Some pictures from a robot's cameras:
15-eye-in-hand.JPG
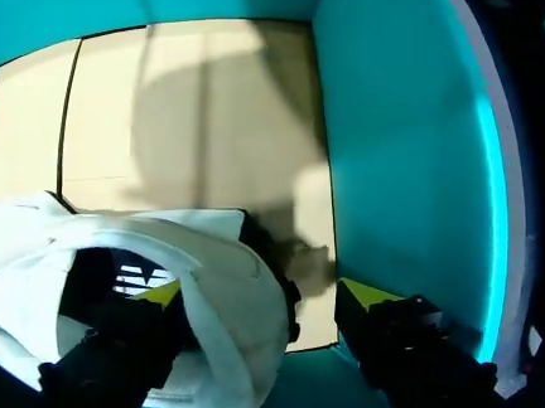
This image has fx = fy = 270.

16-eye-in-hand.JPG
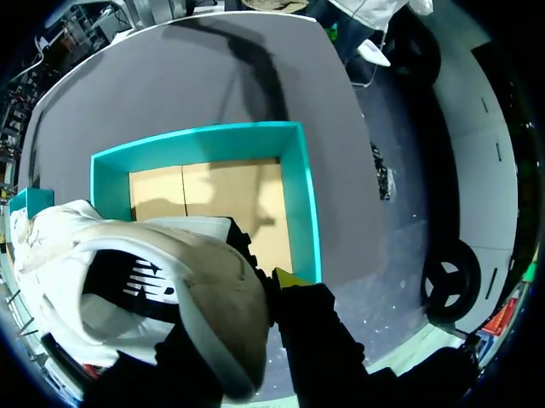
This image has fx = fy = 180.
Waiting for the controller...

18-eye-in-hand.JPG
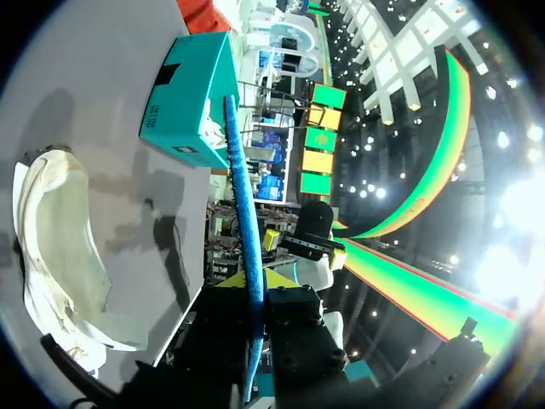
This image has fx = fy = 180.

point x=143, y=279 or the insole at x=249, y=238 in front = the insole at x=249, y=238
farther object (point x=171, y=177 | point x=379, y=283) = point x=379, y=283
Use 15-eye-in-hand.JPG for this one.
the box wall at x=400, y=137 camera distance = 0.10m
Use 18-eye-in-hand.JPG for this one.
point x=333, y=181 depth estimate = 6.86m
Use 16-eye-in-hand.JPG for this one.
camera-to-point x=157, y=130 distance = 0.35m
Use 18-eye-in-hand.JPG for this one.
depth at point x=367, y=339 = 3.57m
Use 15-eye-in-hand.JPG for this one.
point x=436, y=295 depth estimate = 0.08m
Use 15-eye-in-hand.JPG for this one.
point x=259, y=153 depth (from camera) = 0.18m
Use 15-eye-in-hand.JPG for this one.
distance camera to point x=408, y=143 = 0.10m
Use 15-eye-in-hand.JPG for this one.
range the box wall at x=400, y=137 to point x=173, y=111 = 0.15m
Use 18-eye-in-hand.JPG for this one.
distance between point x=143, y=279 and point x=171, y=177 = 0.30m
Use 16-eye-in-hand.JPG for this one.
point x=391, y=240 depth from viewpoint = 1.38m
